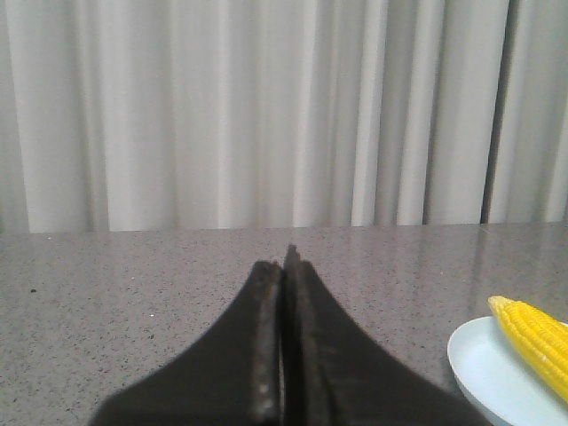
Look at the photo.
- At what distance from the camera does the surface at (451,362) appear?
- Close to 382 millimeters.
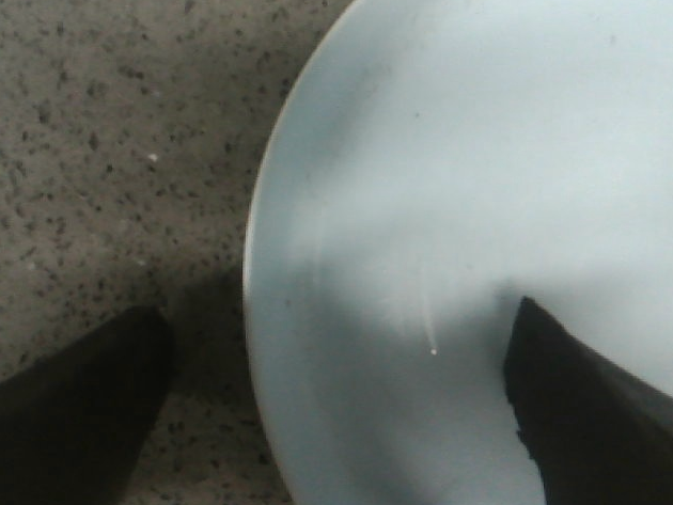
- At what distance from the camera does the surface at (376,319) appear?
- Close to 130 millimeters.
